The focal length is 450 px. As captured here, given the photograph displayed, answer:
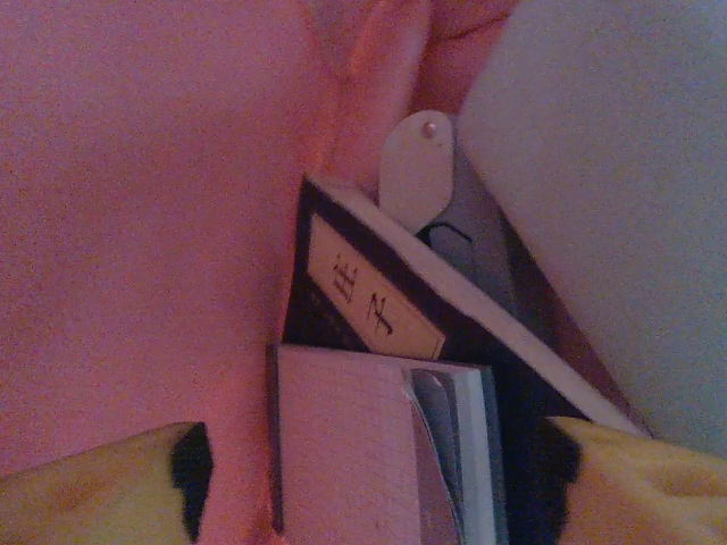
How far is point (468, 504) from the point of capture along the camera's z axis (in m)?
0.096

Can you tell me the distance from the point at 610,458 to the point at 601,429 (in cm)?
1.2

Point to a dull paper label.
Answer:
[375,309]

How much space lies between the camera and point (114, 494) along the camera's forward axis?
63 mm

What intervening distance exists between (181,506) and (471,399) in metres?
0.062

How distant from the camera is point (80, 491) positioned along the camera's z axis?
0.230 ft

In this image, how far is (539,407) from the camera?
3.80 inches

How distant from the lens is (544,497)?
0.092 m

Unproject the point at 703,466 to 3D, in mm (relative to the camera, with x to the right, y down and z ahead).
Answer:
(53, 30, 69)

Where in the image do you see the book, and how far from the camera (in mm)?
(466, 341), 109 mm

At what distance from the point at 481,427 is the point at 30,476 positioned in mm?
83

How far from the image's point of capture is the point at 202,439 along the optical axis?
9.2 centimetres

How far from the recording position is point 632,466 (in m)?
0.069

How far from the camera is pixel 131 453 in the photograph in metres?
0.076

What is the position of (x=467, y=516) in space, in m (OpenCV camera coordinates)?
(0.022, 0.053, 0.096)
